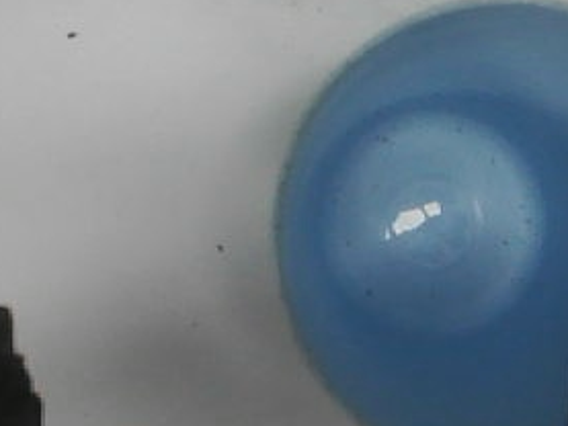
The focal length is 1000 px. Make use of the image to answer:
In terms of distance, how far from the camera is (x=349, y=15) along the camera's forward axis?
0.24 meters

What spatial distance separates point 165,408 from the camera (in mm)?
238

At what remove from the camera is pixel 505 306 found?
23.6 cm

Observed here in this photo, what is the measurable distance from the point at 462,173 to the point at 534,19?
0.07m

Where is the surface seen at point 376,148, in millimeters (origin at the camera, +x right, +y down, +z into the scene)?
(22, -15, 238)

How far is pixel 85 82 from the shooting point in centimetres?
24.0

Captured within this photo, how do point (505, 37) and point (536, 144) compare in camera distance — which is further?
point (536, 144)

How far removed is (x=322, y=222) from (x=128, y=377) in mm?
58

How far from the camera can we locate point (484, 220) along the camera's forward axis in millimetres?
238

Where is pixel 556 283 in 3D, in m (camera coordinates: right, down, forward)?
(0.061, 0.016, 0.225)

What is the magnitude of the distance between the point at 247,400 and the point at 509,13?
0.12 metres

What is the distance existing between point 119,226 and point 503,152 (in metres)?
0.09

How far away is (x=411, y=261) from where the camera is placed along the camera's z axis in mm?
239

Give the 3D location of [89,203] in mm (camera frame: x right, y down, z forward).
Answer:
(-46, -2, 239)

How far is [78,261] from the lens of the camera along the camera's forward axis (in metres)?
0.24

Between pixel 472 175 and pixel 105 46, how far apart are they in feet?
0.30

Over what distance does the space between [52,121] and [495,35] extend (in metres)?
0.11

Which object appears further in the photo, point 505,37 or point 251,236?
point 251,236

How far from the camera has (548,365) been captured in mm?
204

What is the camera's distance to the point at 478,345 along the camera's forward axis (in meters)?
0.23
